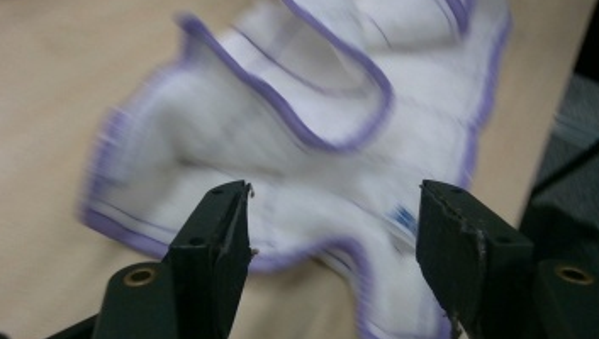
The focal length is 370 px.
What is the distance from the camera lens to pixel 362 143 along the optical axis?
175mm

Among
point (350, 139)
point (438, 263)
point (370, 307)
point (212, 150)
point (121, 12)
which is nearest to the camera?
point (438, 263)

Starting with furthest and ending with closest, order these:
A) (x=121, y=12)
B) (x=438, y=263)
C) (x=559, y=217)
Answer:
1. (x=559, y=217)
2. (x=121, y=12)
3. (x=438, y=263)

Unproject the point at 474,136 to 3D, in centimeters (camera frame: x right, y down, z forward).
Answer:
(9.2, -1.7, 19.2)

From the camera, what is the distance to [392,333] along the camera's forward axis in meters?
0.128

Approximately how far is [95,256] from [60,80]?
10.0 centimetres

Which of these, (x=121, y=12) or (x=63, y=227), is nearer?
(x=63, y=227)

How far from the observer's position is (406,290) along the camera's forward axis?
0.456ft

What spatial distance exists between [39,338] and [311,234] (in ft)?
0.325

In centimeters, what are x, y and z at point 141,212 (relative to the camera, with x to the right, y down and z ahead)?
(-6.2, 1.7, 14.5)

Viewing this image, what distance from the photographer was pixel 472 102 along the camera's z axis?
20.6 centimetres

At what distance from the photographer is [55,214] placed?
5.72 inches

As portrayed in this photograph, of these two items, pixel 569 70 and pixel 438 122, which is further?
pixel 569 70

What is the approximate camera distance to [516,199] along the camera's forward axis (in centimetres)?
17.2

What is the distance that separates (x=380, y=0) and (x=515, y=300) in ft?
0.696

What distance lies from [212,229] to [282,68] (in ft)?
0.485

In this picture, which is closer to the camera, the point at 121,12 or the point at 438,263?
the point at 438,263

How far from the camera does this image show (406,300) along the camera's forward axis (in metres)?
0.136

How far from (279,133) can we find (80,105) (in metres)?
0.100

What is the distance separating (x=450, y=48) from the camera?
0.760ft

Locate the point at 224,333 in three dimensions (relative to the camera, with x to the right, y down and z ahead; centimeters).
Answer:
(-1.5, 3.2, 7.2)

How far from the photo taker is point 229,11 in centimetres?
23.1

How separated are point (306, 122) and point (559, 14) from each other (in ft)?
0.741
